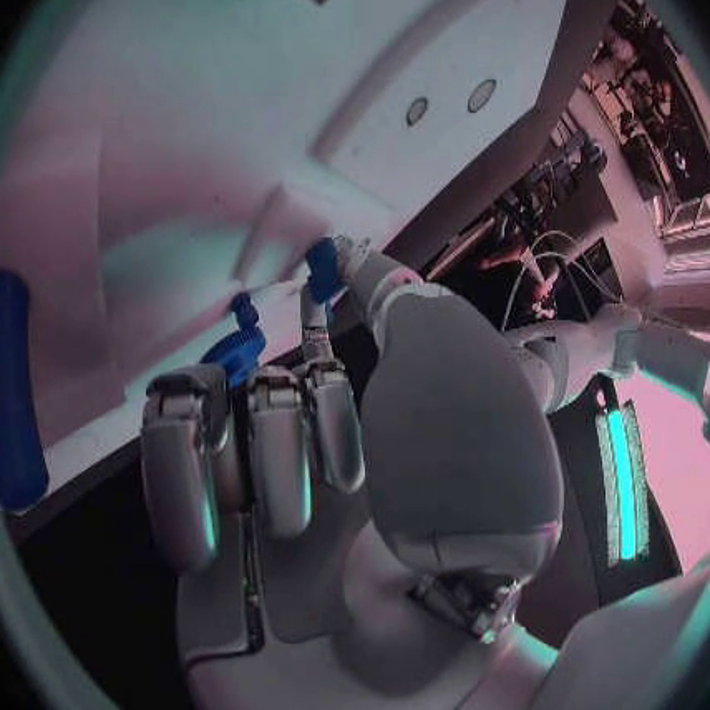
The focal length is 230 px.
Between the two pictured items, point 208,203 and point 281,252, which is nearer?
point 208,203

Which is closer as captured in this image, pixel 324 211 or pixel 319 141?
pixel 319 141

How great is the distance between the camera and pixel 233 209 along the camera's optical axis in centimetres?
7.2

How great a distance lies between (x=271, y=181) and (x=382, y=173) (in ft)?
0.206

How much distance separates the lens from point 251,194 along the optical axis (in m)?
0.072

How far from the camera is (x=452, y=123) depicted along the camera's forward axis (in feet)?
0.308

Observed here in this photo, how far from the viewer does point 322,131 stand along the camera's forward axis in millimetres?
67

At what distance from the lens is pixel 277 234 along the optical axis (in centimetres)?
9.5

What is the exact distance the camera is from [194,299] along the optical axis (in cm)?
9.5

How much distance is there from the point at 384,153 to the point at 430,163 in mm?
56

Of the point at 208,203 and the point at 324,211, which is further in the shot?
the point at 324,211

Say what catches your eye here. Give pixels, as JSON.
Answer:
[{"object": "long blue peg", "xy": [12, 385]}, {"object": "board", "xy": [173, 130]}]

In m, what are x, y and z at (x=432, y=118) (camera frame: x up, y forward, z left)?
(0.096, 0.084, -0.038)

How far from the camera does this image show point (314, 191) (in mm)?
90

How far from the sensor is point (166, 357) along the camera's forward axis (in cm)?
10.9

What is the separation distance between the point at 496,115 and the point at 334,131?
135 millimetres

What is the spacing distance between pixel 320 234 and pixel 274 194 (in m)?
0.043

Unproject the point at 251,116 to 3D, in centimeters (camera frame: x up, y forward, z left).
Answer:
(5.5, 4.7, 3.1)
